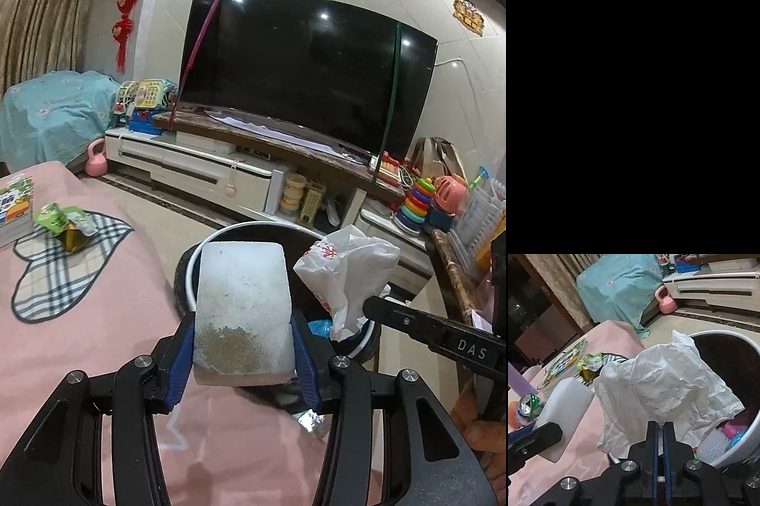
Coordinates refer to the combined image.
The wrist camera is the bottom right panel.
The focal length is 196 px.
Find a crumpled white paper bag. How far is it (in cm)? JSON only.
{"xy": [669, 387], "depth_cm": 13.0}
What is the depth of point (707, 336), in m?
0.255
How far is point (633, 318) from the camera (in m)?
1.680
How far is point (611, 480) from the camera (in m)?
0.069
